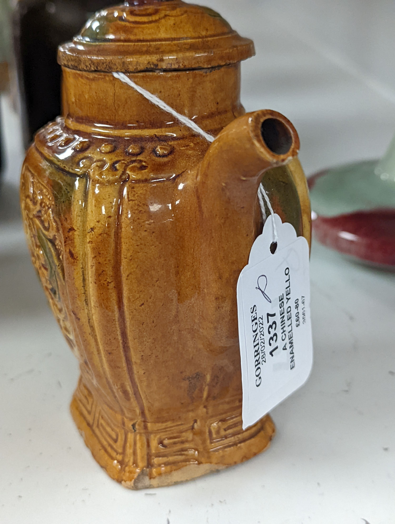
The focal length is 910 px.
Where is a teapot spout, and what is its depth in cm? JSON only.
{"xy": [241, 208], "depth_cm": 29.0}
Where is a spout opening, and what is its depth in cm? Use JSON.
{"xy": [276, 135], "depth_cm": 27.2}
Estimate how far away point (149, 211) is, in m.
0.289
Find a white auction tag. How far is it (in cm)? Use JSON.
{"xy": [273, 319], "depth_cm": 31.9}
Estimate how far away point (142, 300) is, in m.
0.297
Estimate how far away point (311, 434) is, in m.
0.359
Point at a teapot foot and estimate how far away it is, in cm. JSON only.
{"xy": [168, 441], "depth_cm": 33.5}
